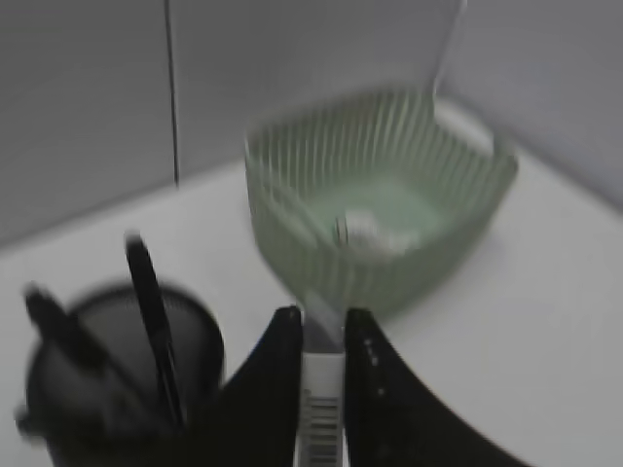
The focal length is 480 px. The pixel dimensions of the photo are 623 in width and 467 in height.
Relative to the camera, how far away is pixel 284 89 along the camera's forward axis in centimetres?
51.2

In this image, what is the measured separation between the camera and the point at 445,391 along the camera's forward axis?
0.32 metres

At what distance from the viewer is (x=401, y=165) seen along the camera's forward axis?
469 mm

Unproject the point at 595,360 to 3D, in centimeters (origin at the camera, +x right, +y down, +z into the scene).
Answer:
(20.4, 10.4, 34.8)

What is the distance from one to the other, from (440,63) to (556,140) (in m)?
0.20

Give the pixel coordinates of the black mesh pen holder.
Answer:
(118, 370)

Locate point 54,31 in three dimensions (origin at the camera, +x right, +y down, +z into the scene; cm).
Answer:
(-17.2, -12.4, 32.5)

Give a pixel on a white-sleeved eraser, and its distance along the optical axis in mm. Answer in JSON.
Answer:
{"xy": [321, 410], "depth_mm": 105}

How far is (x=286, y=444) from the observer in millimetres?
78

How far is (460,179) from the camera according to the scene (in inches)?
17.55

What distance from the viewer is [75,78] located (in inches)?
13.89

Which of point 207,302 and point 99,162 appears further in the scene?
point 99,162

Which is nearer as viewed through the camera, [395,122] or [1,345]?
[1,345]

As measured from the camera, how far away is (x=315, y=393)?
0.10 m

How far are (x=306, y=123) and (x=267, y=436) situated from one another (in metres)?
0.38

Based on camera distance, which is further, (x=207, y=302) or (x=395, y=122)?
(x=395, y=122)

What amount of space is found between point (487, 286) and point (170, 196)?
0.27 metres

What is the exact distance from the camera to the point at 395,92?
0.47 meters

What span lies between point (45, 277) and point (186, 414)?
0.572ft
